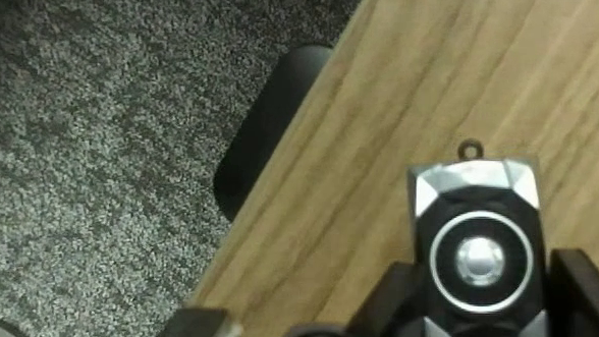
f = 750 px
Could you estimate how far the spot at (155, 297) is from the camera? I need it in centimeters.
105.8cm
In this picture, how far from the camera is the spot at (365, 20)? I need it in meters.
0.211m
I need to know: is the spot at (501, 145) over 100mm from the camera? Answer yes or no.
yes
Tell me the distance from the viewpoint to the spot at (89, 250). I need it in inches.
42.3in
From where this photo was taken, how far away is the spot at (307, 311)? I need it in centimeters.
22.4cm
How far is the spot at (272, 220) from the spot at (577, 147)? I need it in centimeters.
9.0cm
